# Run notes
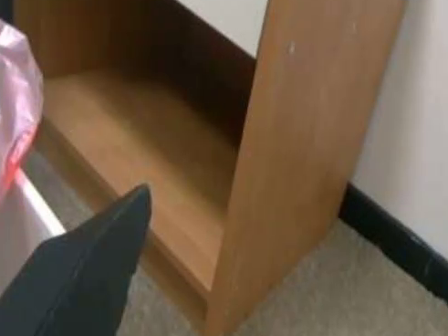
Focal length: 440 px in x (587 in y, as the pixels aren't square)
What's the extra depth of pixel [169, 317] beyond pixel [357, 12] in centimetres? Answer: 8.1
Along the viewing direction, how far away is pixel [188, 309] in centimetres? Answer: 54.0
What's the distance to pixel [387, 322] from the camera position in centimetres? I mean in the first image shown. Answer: 59.1
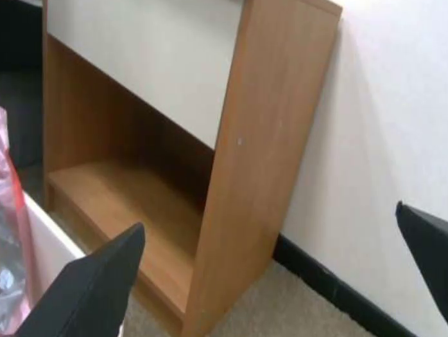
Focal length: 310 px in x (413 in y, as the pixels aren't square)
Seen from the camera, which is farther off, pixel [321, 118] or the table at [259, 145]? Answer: pixel [321, 118]
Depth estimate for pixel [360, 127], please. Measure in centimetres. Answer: 58.0
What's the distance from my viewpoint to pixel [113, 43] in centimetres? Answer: 45.3
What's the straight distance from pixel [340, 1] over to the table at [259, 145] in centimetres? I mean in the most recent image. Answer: 28.5
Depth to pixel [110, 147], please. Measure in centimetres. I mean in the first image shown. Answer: 61.8
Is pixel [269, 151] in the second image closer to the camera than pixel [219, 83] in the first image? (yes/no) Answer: yes
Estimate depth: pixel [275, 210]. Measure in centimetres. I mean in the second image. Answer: 62.5
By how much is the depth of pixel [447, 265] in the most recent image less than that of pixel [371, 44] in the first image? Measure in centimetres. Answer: 45.0
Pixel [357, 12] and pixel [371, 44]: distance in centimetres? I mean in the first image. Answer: 8.5
